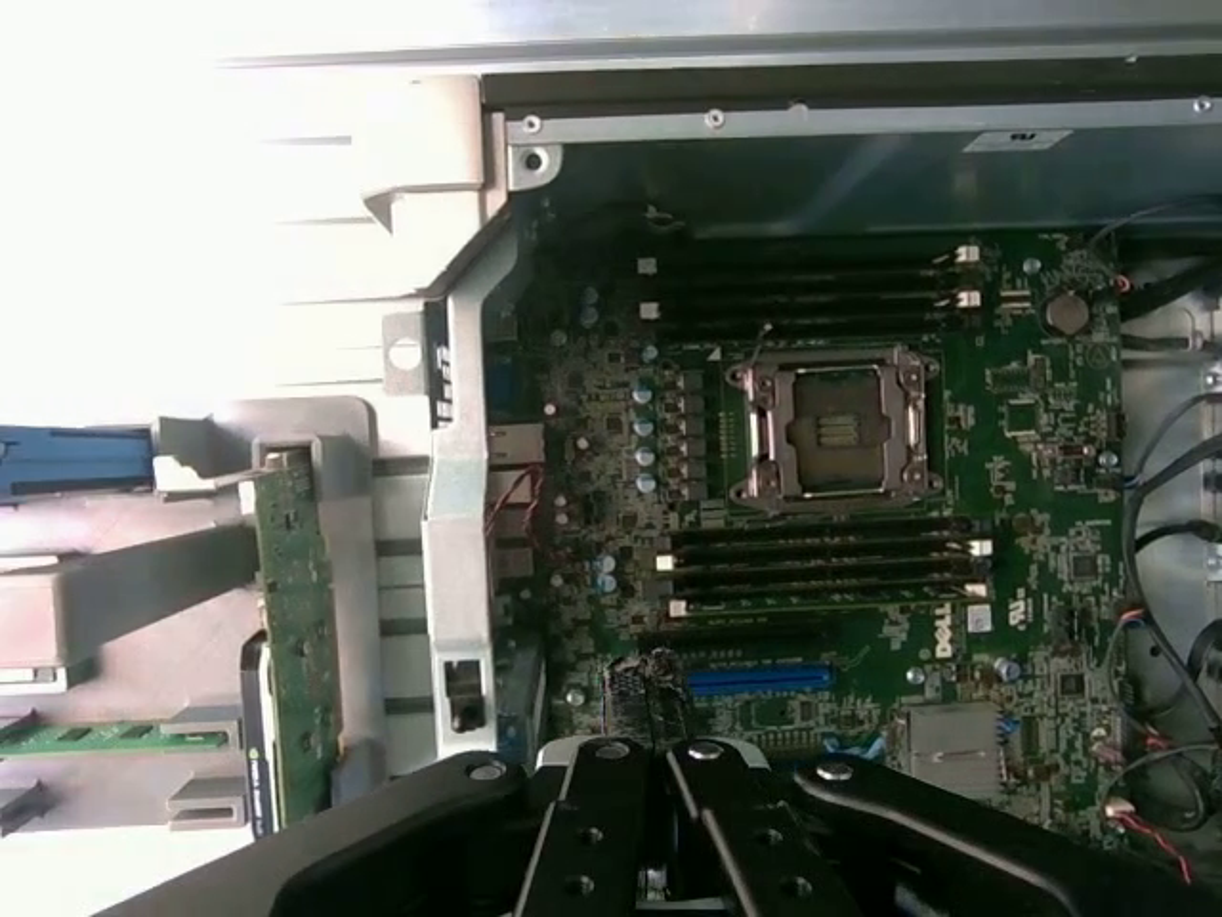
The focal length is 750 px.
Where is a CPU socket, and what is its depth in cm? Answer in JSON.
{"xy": [837, 415], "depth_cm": 35.5}
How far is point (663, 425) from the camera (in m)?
0.354
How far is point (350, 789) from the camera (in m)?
0.341
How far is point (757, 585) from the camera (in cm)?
35.5
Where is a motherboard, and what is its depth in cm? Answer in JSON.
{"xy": [804, 488], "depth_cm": 35.5}
